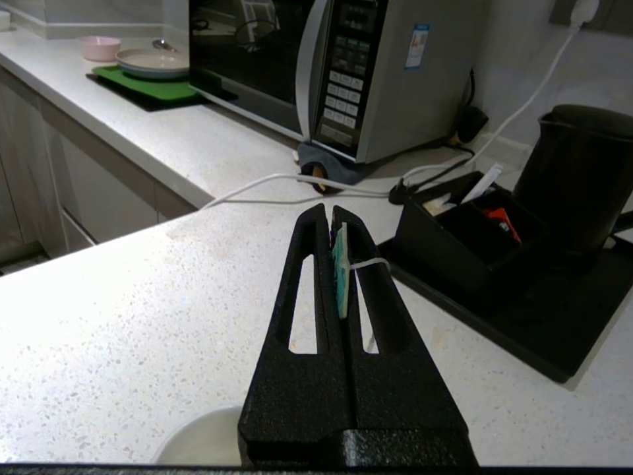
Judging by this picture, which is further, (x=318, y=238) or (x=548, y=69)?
(x=548, y=69)

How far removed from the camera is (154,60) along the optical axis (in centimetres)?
102.8

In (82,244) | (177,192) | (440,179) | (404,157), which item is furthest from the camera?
(82,244)

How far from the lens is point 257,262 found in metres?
0.50

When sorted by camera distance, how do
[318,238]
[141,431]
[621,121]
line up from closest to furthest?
[318,238]
[141,431]
[621,121]

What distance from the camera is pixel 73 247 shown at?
130.8 cm

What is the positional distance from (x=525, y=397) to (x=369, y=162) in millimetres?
469

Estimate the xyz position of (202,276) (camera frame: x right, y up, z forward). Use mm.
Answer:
(-126, -43, 469)

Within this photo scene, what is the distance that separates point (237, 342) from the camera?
15.66 inches

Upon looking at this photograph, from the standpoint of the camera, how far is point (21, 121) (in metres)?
1.25

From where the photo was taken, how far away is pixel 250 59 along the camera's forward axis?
789mm

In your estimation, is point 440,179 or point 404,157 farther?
point 404,157

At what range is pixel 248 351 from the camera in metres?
0.39

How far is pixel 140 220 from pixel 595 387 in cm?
80.1

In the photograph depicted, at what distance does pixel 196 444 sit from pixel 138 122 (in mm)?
751

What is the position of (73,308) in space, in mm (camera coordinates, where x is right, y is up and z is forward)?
(-234, -68, 399)

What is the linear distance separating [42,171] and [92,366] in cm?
117.7

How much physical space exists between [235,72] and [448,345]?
65.1cm

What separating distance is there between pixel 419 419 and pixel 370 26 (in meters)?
0.64

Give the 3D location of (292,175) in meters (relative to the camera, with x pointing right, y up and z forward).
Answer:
(-0.039, 0.095, 0.669)

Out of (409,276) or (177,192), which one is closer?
(409,276)

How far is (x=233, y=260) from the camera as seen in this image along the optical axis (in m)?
0.50

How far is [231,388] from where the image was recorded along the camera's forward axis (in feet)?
1.17
